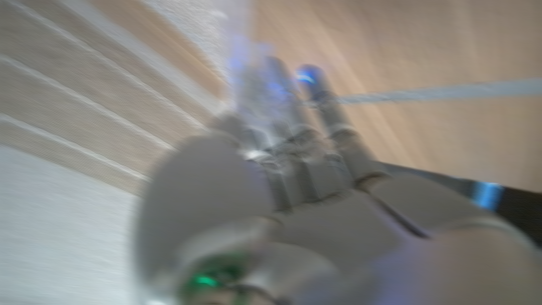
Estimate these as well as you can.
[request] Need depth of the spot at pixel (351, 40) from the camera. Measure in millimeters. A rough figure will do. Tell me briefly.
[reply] The spot at pixel (351, 40) sits about 193 millimetres away.
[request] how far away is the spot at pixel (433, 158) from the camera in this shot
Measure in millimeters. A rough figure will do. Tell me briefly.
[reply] Maybe 313 millimetres.
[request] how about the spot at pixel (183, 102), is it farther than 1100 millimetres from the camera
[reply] nope
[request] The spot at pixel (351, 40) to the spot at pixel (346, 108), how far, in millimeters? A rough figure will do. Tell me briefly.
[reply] Around 130 millimetres, point to point.
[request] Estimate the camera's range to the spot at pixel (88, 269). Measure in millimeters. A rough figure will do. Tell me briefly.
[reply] The depth is 543 millimetres.
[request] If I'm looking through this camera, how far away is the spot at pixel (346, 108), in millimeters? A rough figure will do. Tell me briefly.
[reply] The depth is 310 millimetres.
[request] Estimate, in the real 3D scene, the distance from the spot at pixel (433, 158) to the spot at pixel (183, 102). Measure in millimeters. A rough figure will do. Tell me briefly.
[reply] I get 649 millimetres.
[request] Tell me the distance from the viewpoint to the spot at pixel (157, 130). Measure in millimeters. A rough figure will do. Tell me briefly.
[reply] Depth: 588 millimetres.
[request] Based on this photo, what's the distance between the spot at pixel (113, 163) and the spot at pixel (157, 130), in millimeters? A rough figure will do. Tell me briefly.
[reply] Close to 147 millimetres.
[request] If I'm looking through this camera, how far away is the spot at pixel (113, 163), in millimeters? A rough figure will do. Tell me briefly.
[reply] It's roughly 539 millimetres from the lens.
